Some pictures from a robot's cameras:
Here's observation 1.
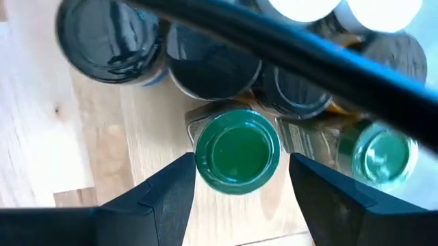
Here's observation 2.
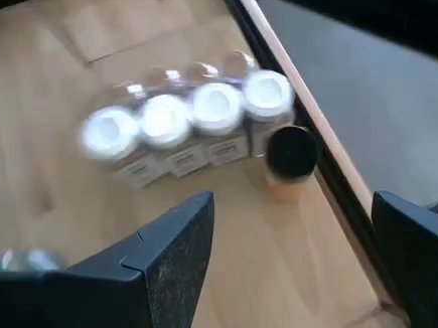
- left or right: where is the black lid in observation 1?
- Left
